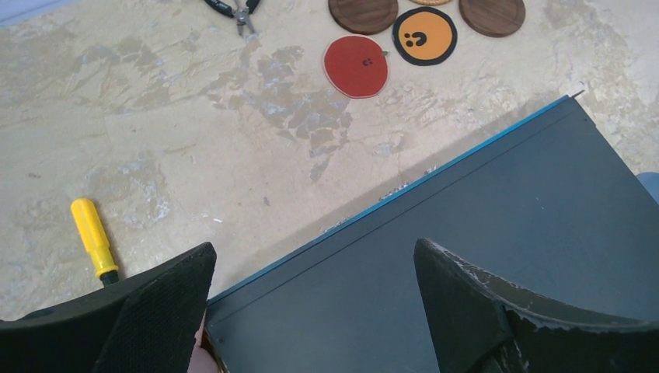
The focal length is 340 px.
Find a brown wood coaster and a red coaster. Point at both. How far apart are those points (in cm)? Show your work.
Brown wood coaster: pixel (364, 15), depth: about 42.0 cm
Red coaster: pixel (355, 61), depth: about 40.6 cm
Difference in the image plane: about 6.5 cm
Depth difference = 42.0 - 40.6 = 1.4 cm
Total distance = sqrt(difference in the image plane^2 + depth difference^2) = sqrt(6.5^2 + 1.4^2) = 6.6 cm
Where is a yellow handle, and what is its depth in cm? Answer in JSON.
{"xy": [83, 210], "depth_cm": 32.1}
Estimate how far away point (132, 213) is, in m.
0.339
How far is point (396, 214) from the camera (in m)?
0.316
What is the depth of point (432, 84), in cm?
40.7
